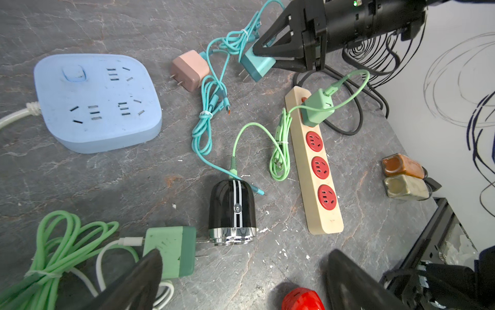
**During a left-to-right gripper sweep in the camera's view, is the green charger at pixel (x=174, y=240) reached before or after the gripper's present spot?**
before

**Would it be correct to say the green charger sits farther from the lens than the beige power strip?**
no

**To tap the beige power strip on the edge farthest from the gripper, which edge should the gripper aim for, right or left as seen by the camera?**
right

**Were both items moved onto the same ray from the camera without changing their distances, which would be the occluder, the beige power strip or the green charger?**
the green charger

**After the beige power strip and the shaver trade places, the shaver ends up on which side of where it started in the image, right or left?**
right

